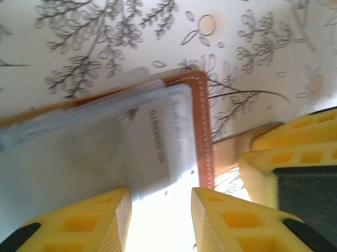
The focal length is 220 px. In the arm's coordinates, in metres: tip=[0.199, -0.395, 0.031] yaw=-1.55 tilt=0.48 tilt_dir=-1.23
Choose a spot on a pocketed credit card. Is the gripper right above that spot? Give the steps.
Pocketed credit card: at (155, 139)
Spot straight below the gripper: (156, 190)
Offset right in the picture ~ 0.001 m
Offset up in the picture ~ 0.025 m
Picture right, in the arm's axes = (cos(yaw), sin(yaw)) = (cos(-1.55), sin(-1.55)) = (0.021, -1.000)
Picture up, in the arm's axes = (-sin(yaw), cos(yaw)) = (1.000, 0.021)
Move = offset right * picture right + offset up * picture up = 0.001 * (0.021, -1.000) + 0.025 * (1.000, 0.021) = (0.025, 0.000) m
Goal = tip + move = (0.199, -0.395) + (0.025, 0.000) = (0.224, -0.395) m
Length of the move = sqrt(0.025**2 + 0.000**2) = 0.025 m
Lined up (within 0.02 m)? 0.025 >= 0.02, so no
